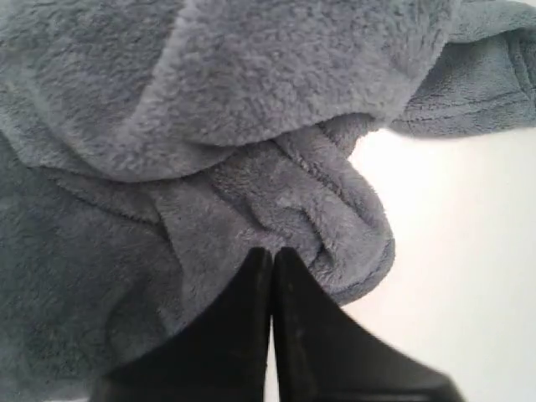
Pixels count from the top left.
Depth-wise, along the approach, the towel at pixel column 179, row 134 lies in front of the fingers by 1.9 in.
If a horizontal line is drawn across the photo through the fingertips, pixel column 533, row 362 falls below it.
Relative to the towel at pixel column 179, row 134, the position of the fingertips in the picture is lower.
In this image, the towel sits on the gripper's left.
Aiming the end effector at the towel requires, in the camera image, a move up.
